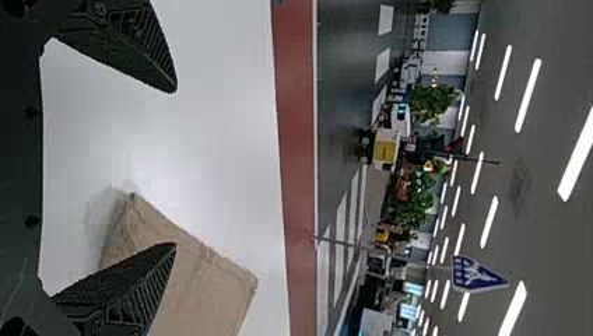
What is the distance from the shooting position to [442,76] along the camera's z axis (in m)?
13.495

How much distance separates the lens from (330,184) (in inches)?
163.42

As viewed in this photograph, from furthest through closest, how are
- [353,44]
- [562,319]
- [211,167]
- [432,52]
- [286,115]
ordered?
1. [432,52]
2. [353,44]
3. [562,319]
4. [286,115]
5. [211,167]

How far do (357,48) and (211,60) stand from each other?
459.3 centimetres

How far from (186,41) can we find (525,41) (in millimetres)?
7710

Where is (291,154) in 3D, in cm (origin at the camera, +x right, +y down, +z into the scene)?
(-4.5, -10.9, 274.6)

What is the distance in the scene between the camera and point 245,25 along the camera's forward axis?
37.9 cm

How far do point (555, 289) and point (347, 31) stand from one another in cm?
388.9

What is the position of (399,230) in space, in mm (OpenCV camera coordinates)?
(3286, 2034, 9678)

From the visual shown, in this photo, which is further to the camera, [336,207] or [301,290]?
[336,207]

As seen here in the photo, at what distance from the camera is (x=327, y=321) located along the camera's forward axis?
17.490 ft

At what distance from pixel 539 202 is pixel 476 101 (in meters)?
6.966

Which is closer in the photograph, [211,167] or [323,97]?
[211,167]

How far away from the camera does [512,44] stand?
689.0cm

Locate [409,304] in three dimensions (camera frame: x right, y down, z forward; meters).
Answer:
(5.196, 6.365, 13.908)

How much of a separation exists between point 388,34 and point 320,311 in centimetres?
606.8

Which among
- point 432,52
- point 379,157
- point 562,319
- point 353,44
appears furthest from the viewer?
point 432,52

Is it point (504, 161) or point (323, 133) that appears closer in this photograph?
point (323, 133)

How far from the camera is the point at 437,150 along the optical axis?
20.358ft

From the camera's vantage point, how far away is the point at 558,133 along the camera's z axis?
3933 mm

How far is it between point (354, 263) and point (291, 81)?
567.0 centimetres

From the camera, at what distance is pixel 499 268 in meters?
5.335

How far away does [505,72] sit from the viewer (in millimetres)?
7085
